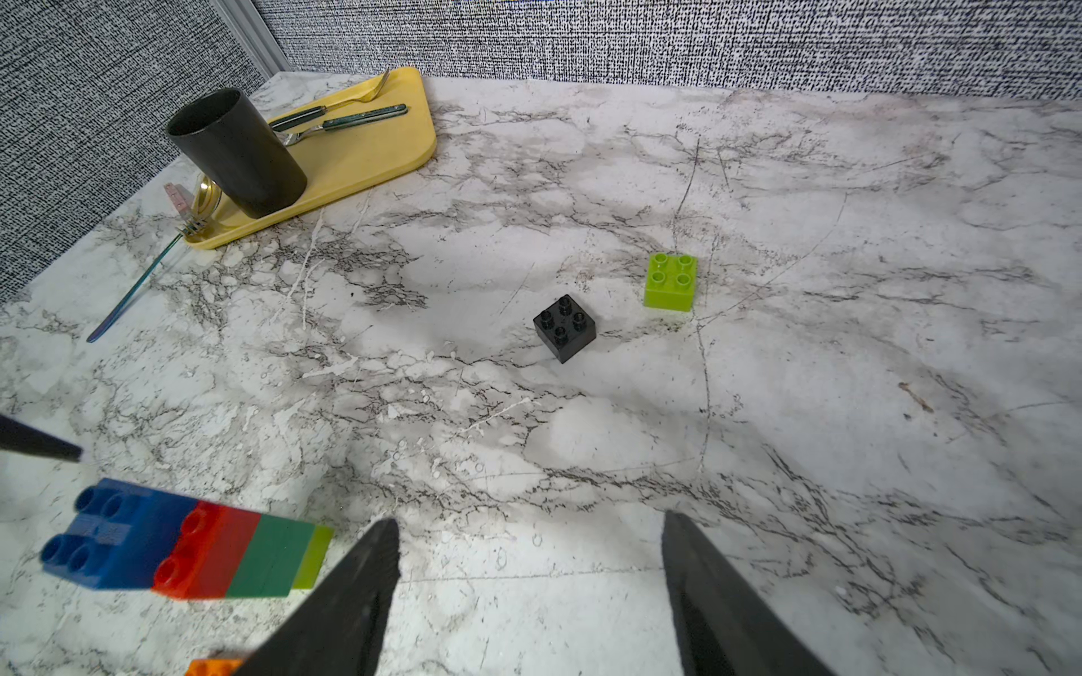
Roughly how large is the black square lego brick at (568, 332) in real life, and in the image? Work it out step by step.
True span ~ 3.5 cm
Opposite edges: (549, 307), (581, 348)
Apparent span = sqrt((581 - 549)**2 + (348 - 307)**2) = 52 px
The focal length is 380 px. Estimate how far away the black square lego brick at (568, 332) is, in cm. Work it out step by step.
Distance from the camera = focal length * true span / apparent span = 380 * 3.5 / 52 = 25.6 cm
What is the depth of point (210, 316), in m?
0.373
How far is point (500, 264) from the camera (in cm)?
32.9
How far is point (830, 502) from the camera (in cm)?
19.7
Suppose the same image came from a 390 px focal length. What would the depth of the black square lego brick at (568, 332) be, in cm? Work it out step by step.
Distance from the camera = focal length * true span / apparent span = 390 * 3.5 / 52 = 26.2 cm
